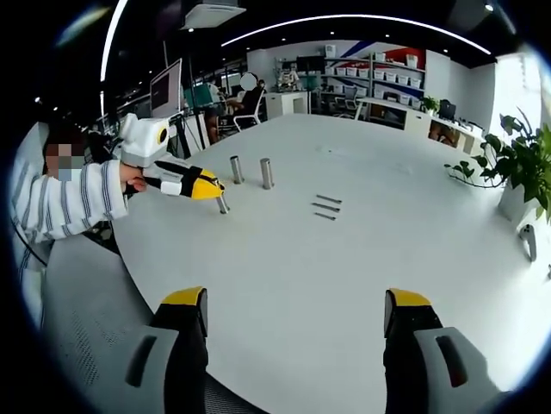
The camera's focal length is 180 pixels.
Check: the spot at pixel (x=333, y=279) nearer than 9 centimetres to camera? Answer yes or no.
No
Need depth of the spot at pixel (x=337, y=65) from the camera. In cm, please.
~382.8 centimetres
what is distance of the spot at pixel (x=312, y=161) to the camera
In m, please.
~0.482 metres
